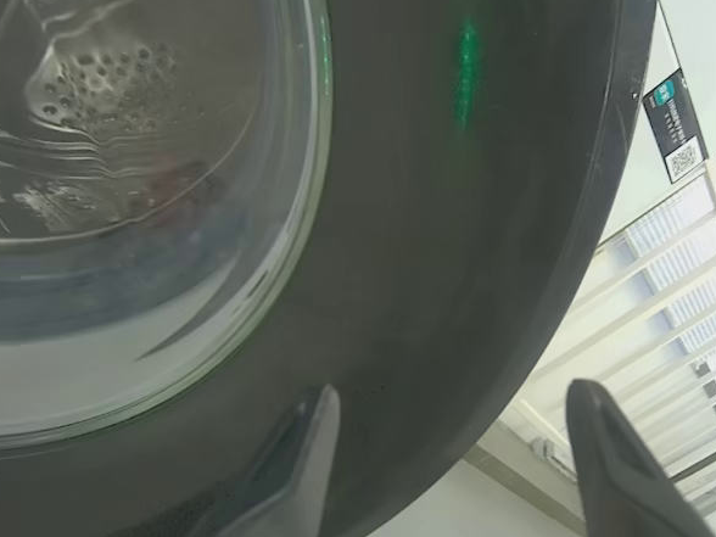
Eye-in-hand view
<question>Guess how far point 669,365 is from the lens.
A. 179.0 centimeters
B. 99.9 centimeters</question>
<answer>A.</answer>
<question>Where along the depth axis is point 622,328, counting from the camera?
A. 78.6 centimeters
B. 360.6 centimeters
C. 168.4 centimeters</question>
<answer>C.</answer>
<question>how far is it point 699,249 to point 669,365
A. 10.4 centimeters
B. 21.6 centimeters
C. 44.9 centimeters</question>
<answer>C.</answer>
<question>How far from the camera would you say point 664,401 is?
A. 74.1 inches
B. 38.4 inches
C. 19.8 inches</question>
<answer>A.</answer>
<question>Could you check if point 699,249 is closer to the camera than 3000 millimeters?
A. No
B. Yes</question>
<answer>B.</answer>
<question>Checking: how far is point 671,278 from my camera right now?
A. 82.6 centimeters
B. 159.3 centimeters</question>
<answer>B.</answer>
